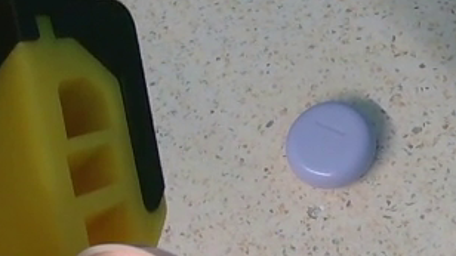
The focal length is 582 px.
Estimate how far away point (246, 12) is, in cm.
38.5
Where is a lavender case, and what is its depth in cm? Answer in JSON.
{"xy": [332, 142], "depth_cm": 31.2}
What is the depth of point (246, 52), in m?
0.375
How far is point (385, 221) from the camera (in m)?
0.307
